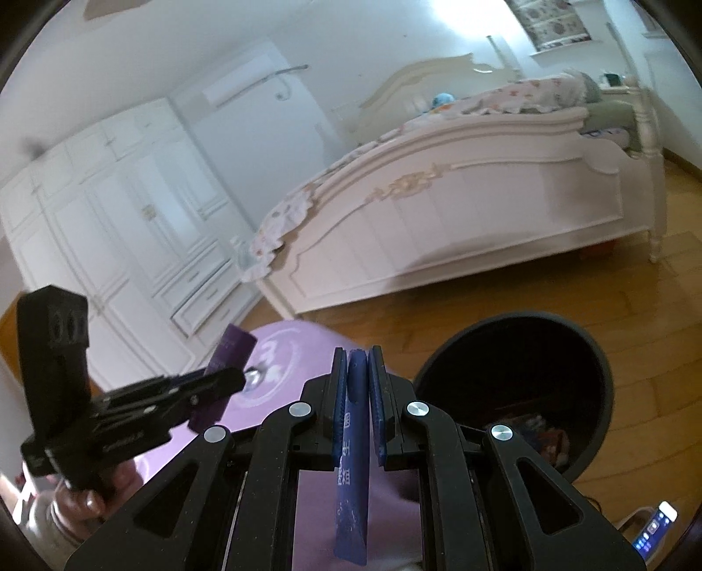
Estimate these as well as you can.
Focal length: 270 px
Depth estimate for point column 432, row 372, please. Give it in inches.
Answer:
Its depth is about 14.6 inches.
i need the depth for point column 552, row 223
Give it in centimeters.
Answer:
I'd say 71.9 centimeters.
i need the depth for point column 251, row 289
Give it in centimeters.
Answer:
I'd estimate 259.8 centimeters.
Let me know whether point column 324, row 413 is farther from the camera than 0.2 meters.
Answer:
nope
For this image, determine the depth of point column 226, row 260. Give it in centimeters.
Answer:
Roughly 242.4 centimeters from the viewpoint.
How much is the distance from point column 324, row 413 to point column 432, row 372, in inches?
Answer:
Around 12.7 inches.
